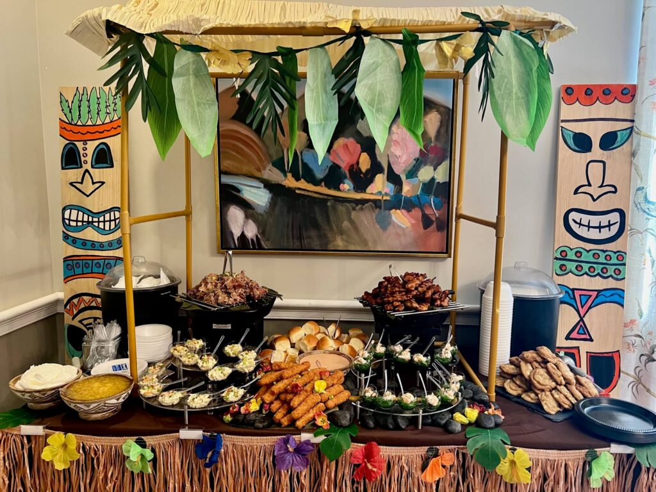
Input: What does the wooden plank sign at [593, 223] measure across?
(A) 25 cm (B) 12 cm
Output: (A) 25 cm
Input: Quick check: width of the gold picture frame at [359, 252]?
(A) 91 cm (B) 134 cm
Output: (A) 91 cm
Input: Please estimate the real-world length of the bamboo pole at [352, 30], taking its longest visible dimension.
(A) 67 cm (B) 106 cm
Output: (B) 106 cm
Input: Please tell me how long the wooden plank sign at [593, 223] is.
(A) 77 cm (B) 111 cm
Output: (B) 111 cm
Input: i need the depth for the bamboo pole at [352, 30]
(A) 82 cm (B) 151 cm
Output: (B) 151 cm
